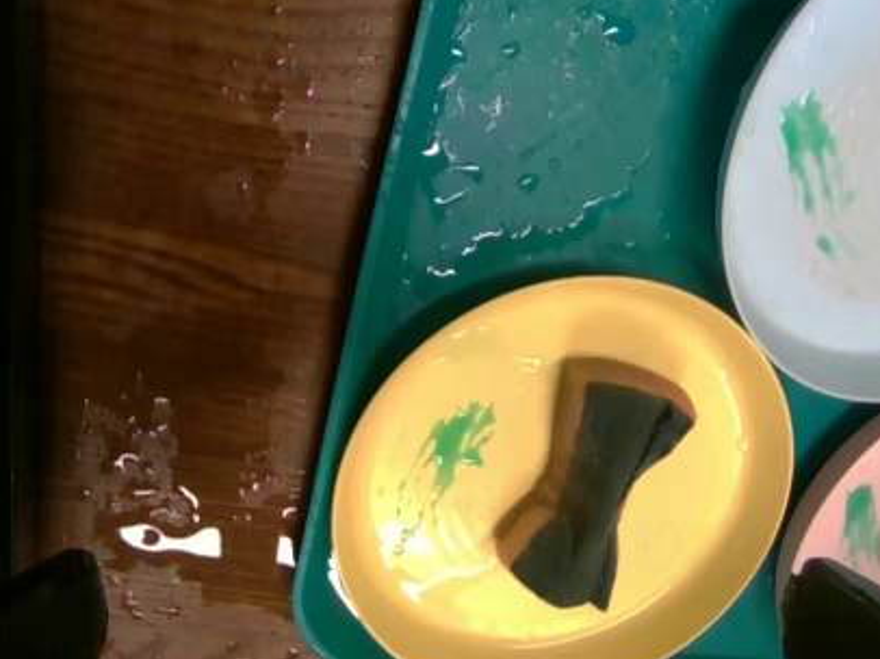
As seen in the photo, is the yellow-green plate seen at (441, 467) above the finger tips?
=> yes
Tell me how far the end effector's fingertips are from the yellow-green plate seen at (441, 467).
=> 0.183 meters
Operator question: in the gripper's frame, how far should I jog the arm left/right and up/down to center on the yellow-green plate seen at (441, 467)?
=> 0.002 meters to the left, 0.095 meters down
